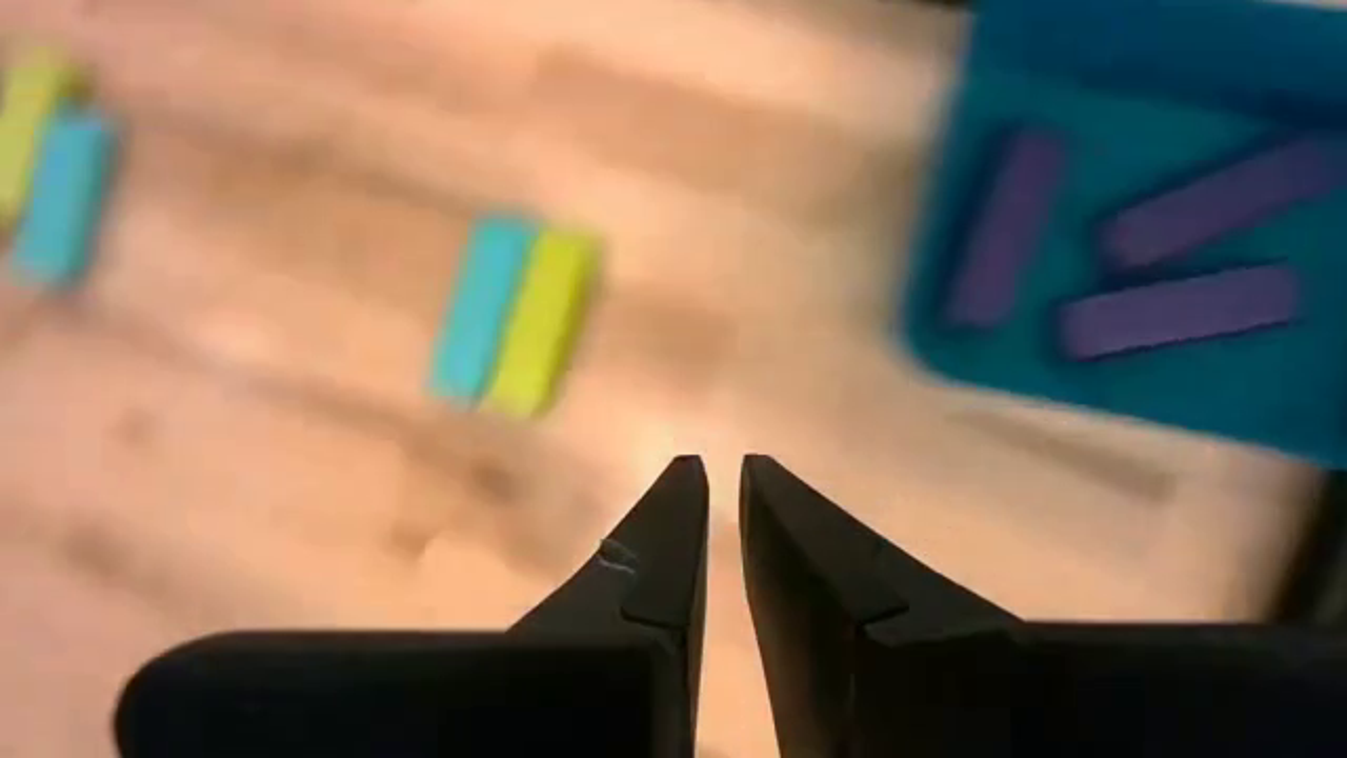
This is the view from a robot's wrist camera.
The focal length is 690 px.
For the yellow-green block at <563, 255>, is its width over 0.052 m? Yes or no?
no

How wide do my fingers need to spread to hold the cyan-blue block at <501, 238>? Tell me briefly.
0.025 m, roughly.

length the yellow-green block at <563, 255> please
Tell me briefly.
Around 0.076 m long.

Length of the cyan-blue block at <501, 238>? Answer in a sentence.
It's 0.077 m long.

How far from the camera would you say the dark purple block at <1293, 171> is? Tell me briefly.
Somewhere near 0.236 m.

